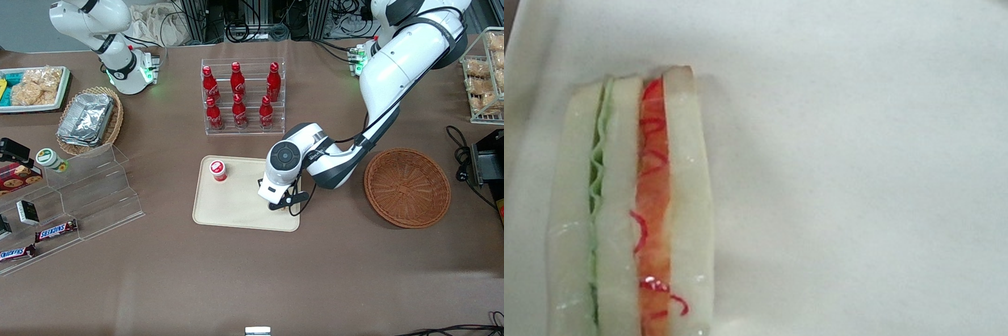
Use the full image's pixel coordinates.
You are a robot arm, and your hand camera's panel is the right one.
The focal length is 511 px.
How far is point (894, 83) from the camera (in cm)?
19.5
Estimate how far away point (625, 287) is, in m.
0.149
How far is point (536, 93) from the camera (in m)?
0.200
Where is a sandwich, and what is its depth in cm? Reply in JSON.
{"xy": [629, 244], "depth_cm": 15.5}
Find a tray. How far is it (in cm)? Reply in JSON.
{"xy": [869, 155], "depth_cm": 20.3}
